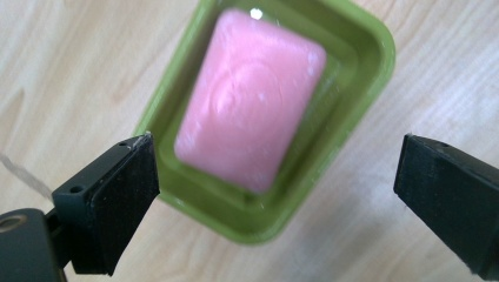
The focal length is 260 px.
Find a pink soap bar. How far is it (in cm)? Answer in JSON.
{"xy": [263, 67], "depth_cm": 11.3}
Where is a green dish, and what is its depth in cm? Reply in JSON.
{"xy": [248, 216], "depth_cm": 15.0}
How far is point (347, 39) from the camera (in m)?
0.125
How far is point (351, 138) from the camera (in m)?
0.156
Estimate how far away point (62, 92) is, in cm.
16.6
